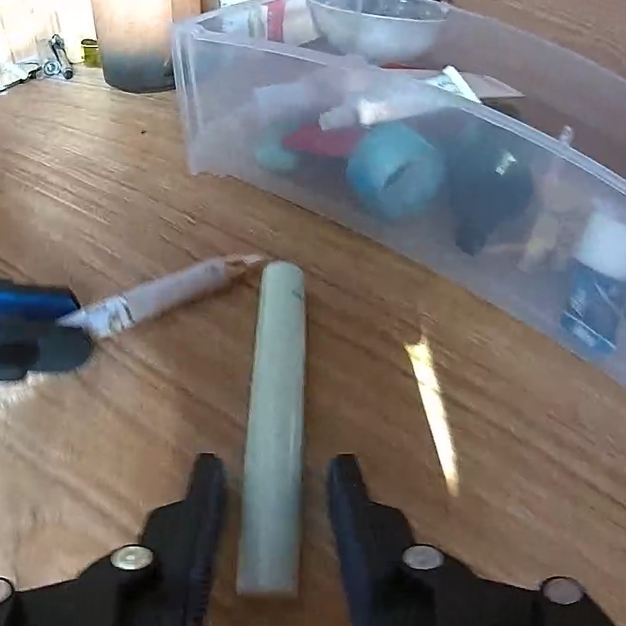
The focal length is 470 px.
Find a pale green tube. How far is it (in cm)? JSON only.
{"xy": [269, 547], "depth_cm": 11.2}
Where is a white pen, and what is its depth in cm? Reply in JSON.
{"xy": [113, 315], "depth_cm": 15.3}
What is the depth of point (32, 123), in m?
0.266
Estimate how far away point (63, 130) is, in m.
0.254
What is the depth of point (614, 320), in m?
0.131
